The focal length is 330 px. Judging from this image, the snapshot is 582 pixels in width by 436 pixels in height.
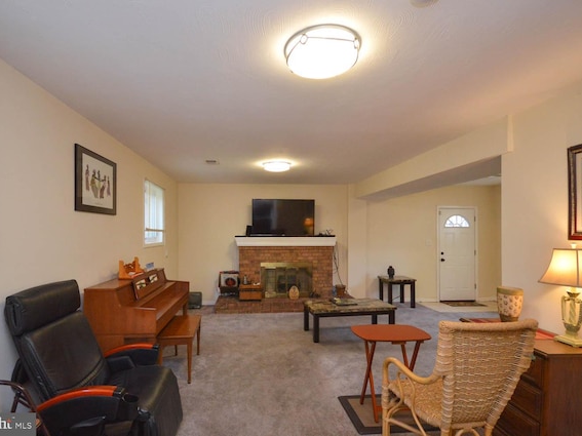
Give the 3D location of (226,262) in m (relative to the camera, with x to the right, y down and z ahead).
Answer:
(-1.32, 0.90, 6.74)

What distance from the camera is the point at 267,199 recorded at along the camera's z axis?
656cm

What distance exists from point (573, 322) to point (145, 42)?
3039mm

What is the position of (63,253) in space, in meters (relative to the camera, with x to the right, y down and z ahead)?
(-1.76, 0.28, 2.56)

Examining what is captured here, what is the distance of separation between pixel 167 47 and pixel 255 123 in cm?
128

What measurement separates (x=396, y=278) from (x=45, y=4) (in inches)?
254

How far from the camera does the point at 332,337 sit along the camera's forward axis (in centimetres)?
447

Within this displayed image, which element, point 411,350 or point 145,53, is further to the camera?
point 411,350

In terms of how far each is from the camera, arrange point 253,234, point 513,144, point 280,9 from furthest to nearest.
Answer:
1. point 253,234
2. point 513,144
3. point 280,9

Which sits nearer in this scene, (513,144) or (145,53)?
(145,53)

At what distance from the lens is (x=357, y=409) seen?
2636mm

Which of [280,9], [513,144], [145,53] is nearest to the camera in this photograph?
[280,9]

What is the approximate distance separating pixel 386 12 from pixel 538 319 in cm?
247

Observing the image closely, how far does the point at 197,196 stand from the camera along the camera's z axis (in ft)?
22.0

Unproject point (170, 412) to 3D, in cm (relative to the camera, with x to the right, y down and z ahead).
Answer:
(-81, 132, 223)

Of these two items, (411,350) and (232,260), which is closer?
(411,350)

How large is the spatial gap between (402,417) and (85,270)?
290cm

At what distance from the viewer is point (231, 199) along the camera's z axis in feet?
22.2

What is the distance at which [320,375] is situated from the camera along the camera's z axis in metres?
3.28

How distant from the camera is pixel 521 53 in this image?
1778mm

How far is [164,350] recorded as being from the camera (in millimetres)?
3965

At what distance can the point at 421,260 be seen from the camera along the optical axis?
6.94m

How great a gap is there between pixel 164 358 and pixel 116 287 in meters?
1.30
